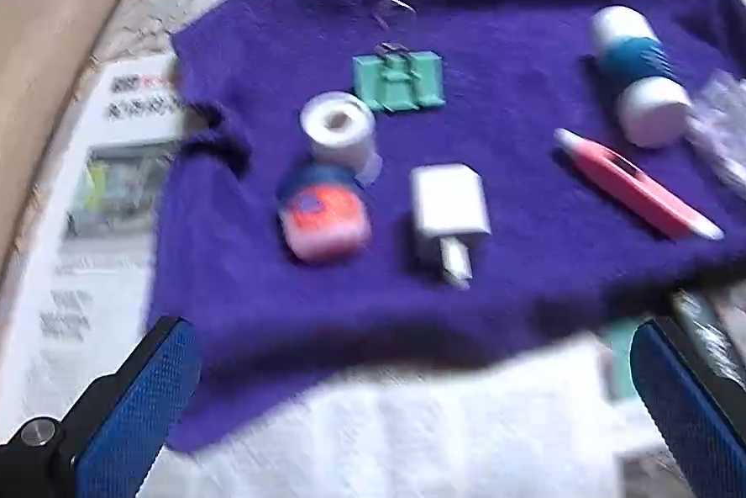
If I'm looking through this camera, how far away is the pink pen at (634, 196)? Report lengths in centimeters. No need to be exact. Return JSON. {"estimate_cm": 22}
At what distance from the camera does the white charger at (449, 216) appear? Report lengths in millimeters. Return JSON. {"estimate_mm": 194}
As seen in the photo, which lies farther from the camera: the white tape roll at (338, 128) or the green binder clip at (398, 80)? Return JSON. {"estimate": "green binder clip"}
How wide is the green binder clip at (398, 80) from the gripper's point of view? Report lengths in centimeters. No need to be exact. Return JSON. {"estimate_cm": 4}
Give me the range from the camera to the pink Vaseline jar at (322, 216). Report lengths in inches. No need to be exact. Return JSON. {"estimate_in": 8}
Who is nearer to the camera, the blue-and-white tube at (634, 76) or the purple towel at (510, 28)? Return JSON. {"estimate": "blue-and-white tube"}
